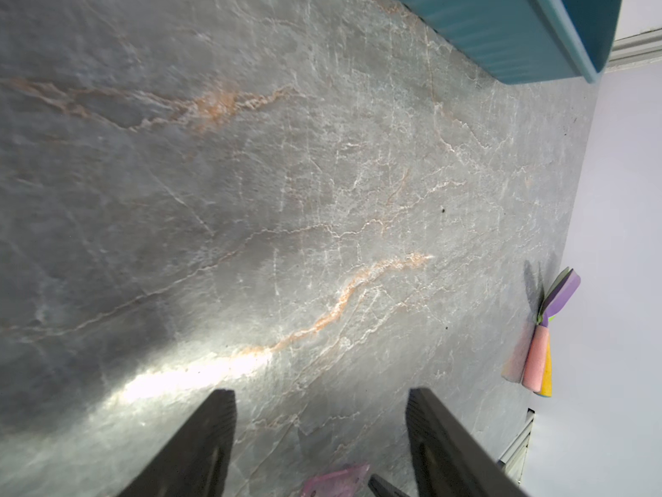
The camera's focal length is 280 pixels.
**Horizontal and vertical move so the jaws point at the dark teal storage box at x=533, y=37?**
right 4.9 in; up 4.4 in

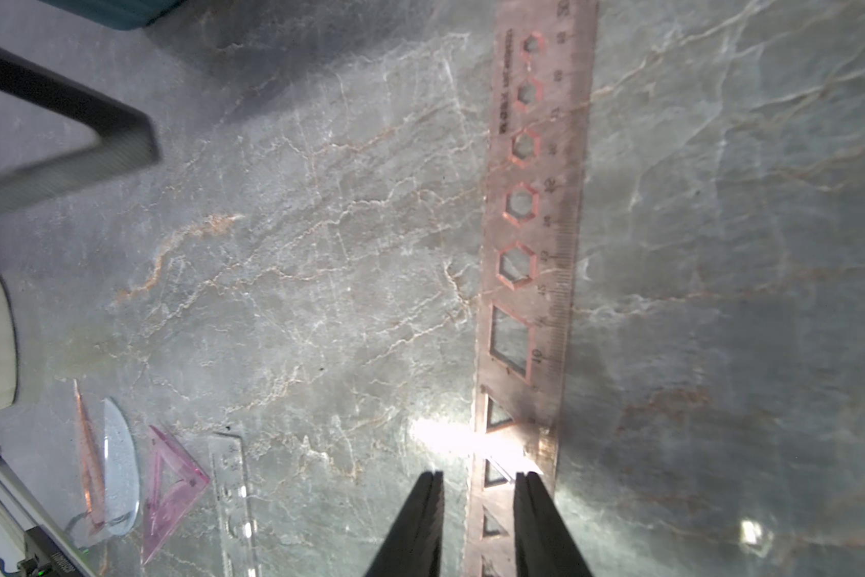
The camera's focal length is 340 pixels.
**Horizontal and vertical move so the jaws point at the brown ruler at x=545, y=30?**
right 0.9 in; up 4.3 in

